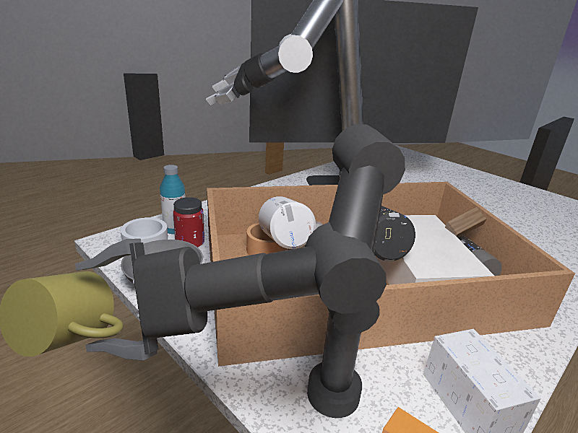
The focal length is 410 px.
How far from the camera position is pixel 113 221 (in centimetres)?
273.5

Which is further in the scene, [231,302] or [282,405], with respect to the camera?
[282,405]

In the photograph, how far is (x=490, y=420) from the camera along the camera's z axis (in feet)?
1.633

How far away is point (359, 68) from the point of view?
94.1 centimetres

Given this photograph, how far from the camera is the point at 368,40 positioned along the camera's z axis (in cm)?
106.5

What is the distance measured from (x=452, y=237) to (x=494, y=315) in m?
0.192

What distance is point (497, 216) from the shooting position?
3.779ft

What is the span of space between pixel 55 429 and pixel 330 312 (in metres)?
1.425

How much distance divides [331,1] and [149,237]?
61.7 centimetres

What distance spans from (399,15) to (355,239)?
91.4 centimetres

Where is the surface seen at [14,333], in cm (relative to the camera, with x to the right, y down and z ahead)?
(-28.5, 12.1, 42.3)

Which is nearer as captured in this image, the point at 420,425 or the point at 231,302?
the point at 231,302

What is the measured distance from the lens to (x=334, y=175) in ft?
4.453

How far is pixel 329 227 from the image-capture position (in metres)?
0.366

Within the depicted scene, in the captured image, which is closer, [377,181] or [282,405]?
[377,181]

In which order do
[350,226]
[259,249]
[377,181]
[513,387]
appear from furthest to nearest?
1. [259,249]
2. [513,387]
3. [377,181]
4. [350,226]

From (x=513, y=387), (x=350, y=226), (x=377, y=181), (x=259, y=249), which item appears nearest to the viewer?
(x=350, y=226)

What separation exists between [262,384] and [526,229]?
2.833ft

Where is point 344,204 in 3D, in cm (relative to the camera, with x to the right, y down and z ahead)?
(5.1, -1.1, 37.0)

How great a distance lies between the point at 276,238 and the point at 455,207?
0.493 metres

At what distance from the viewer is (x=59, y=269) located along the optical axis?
2.234m

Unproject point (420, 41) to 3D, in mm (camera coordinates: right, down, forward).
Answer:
(353, -470, 1092)

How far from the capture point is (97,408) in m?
1.503
